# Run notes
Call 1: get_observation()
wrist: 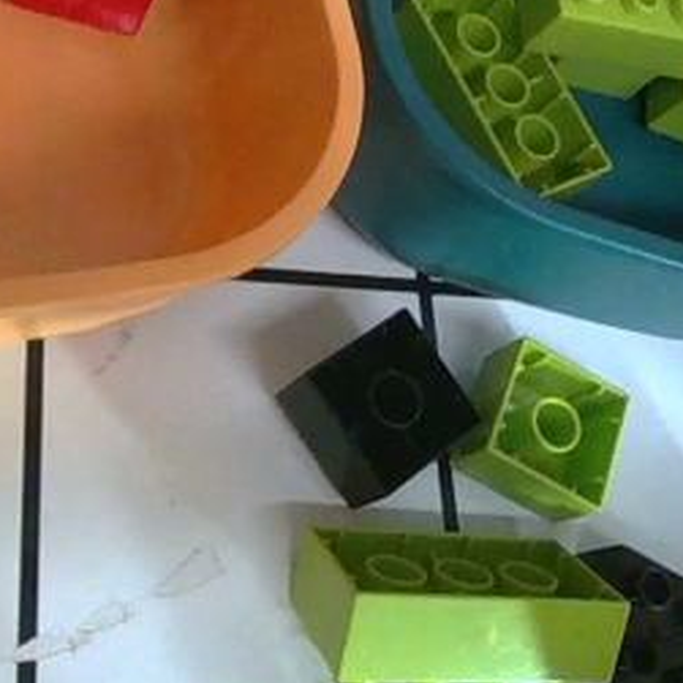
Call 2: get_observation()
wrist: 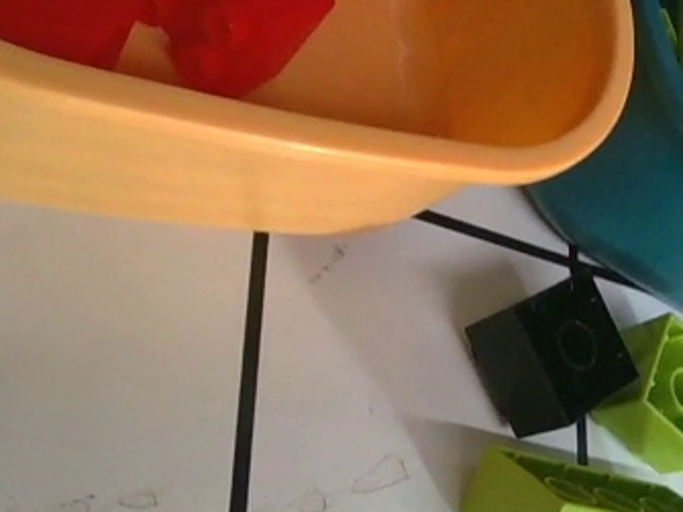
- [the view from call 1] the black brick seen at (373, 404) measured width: 3.7 centimeters.
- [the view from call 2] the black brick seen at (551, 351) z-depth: 19.6 centimeters.
